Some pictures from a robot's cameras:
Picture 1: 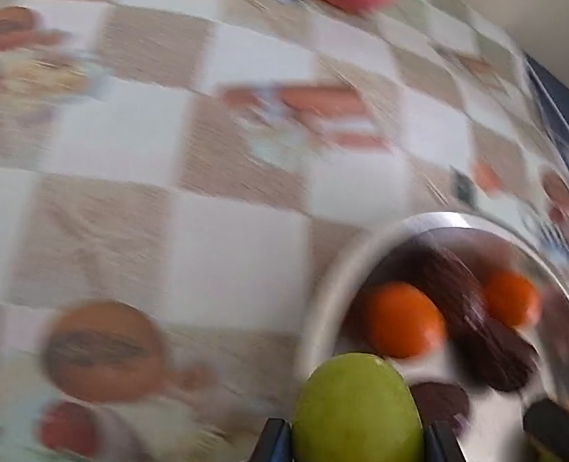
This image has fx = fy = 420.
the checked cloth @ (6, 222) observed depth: 6.0 inches
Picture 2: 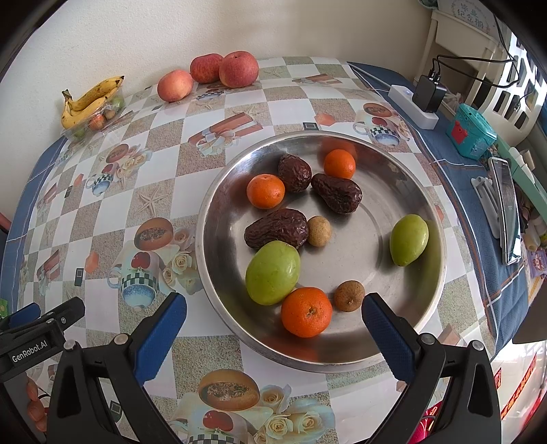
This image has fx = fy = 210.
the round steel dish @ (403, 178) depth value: 7.6 inches
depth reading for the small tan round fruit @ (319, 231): 7.0 inches
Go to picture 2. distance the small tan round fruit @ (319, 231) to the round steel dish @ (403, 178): 4.7 inches
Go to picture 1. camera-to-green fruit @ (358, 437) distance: 3.7 inches
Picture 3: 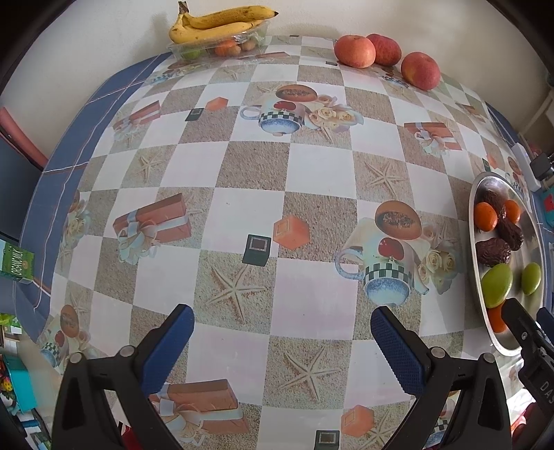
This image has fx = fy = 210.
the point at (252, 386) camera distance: 5.6 inches
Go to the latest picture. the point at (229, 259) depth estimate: 6.8 inches
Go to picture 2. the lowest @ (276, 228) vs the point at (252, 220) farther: The point at (252, 220)
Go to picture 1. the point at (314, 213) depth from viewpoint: 8.4 inches
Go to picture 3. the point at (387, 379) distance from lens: 5.5 inches
